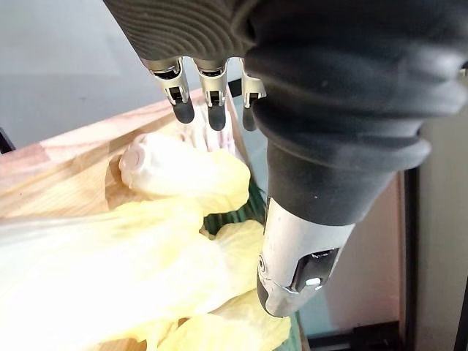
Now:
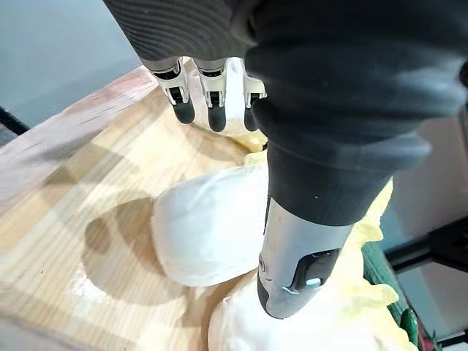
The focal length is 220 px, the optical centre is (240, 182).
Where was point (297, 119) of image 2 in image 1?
on the gripper
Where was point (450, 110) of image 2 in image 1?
on the gripper
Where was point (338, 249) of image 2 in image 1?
on the gripper
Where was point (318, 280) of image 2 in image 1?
on the gripper
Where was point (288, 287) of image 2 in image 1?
on the gripper
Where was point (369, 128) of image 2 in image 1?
on the gripper
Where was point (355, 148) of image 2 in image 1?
on the gripper
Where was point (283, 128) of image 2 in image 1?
on the gripper
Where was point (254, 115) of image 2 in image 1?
on the gripper
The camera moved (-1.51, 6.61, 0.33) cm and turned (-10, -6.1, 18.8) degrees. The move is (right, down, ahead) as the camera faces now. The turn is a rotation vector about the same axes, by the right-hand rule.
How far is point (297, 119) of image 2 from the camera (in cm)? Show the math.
Same point in image 1: it moves with the camera, so can't triangulate
Estimated depth ≈ 5.5 cm
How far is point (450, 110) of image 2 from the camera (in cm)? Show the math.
Same point in image 1: it moves with the camera, so can't triangulate
Estimated depth ≈ 5.0 cm
